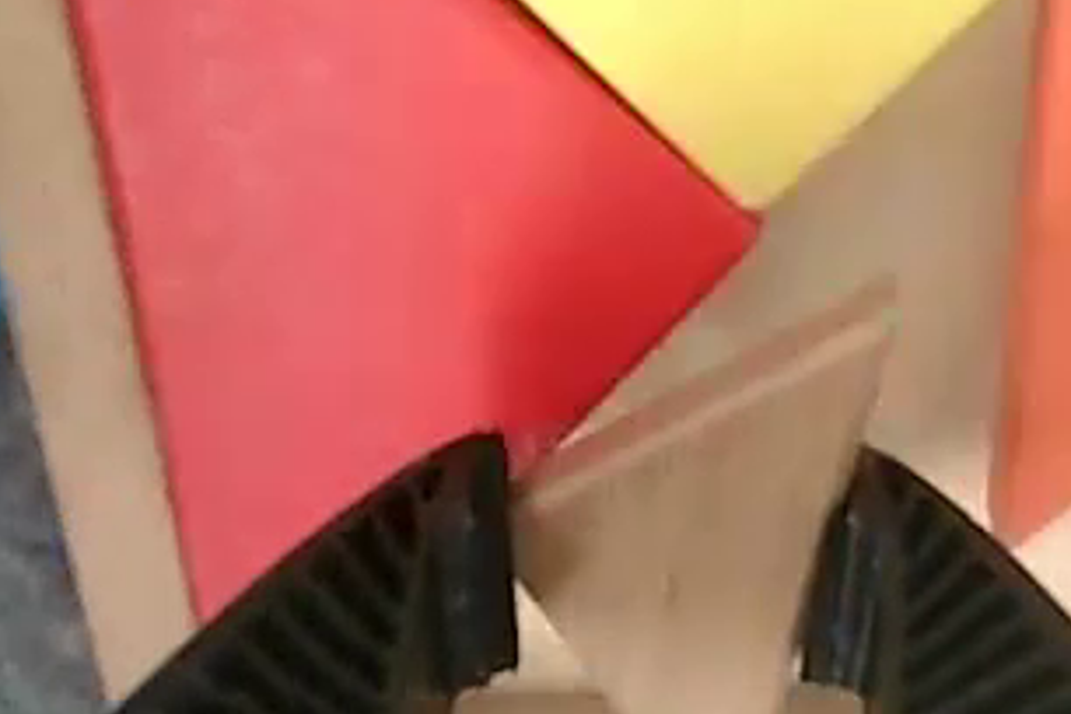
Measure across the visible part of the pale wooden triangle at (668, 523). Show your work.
Real span ≈ 2.5 cm
Endpoints: (527, 481), (812, 566)
Apparent span = √((812 - 527)² + (566 - 481)²) = 297 px
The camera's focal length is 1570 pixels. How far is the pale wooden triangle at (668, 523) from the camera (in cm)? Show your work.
Depth = focal length · real span / apparent span = 1570 · 2.5 / 297 = 13.2 cm
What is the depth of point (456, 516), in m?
0.114
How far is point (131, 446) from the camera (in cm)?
13.7
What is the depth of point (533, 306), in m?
0.132
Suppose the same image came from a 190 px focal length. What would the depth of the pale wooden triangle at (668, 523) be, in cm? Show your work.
Depth = focal length · real span / apparent span = 190 · 2.5 / 297 = 1.6 cm
